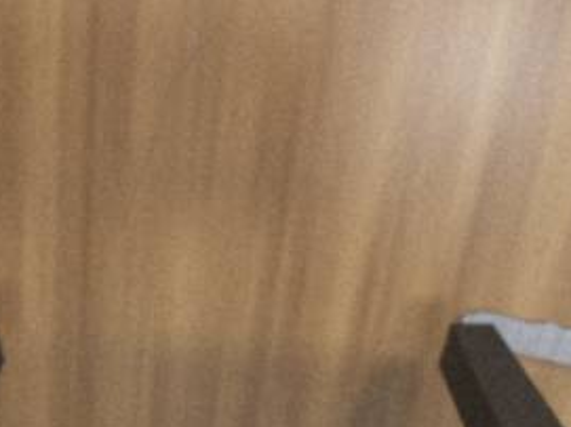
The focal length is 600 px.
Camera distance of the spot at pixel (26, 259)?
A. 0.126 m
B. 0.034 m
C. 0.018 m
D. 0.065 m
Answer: A. 0.126 m
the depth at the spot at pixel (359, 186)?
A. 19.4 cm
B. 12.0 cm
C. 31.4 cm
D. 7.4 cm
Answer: B. 12.0 cm
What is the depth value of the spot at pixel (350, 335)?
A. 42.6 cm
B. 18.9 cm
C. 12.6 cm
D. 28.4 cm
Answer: C. 12.6 cm
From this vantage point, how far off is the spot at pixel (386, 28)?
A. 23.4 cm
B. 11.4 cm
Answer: B. 11.4 cm
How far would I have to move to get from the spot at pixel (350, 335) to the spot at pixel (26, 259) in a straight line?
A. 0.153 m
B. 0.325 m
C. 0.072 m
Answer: C. 0.072 m
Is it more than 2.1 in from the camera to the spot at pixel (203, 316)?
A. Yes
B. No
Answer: A. Yes
